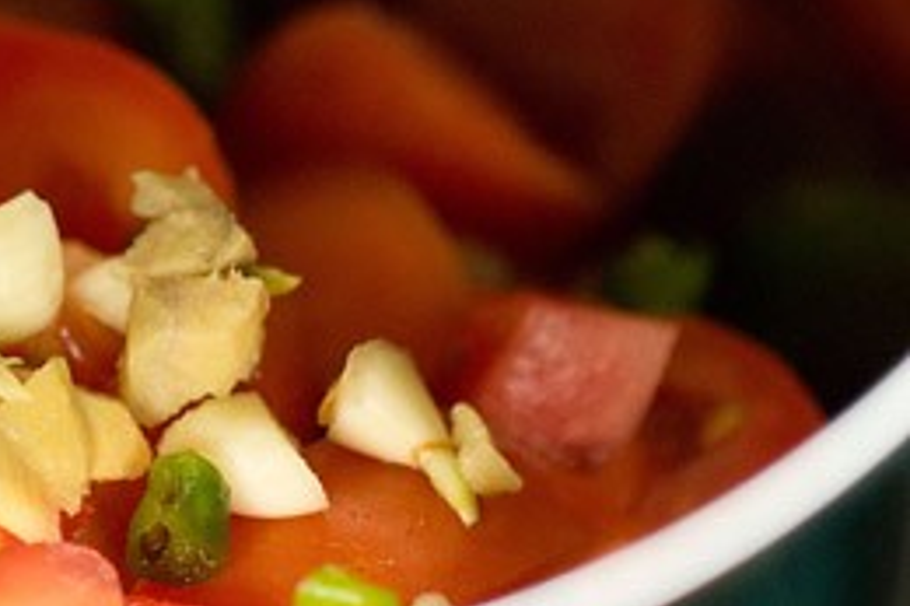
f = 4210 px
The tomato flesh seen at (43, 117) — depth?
about 37.6 cm
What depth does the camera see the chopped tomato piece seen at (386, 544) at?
about 34.5 cm
